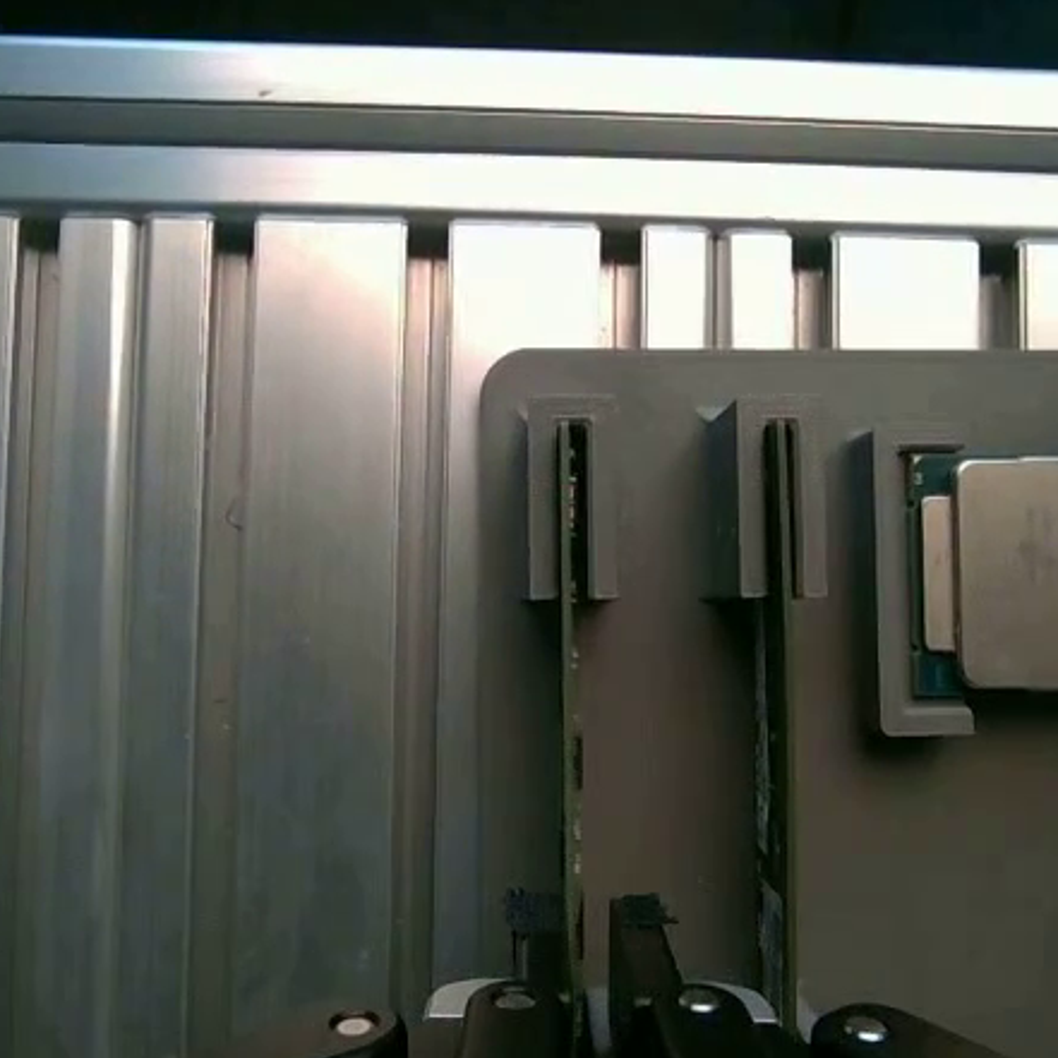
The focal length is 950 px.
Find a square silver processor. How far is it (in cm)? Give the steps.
Location: (1054, 533)
Edges: (1056, 459), (1056, 689)
Span in the image = 689 − 459 = 230 px
Real span ≈ 4.2 cm
Distance = focal length × real span / span in the image = 950 × 4.2 / 230 = 17.3 cm
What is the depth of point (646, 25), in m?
1.120
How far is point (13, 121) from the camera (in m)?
0.194
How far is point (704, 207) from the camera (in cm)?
19.7
